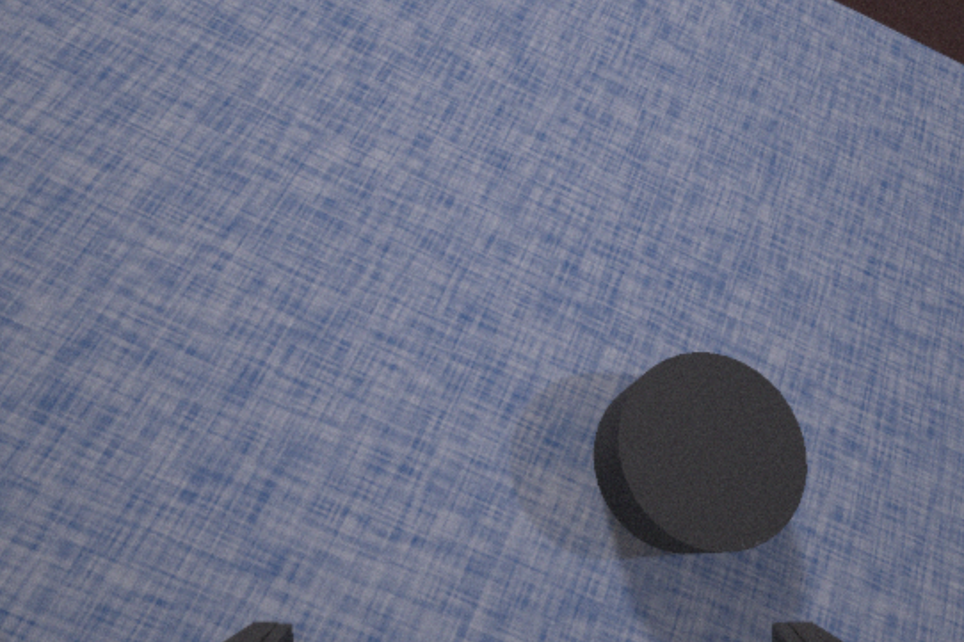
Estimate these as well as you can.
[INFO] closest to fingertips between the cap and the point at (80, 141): The cap
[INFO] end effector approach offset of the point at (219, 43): 112mm
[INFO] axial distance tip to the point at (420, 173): 107mm
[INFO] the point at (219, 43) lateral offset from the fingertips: Left: 100mm
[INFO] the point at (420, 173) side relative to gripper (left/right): Left
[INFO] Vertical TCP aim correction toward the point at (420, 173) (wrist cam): Up
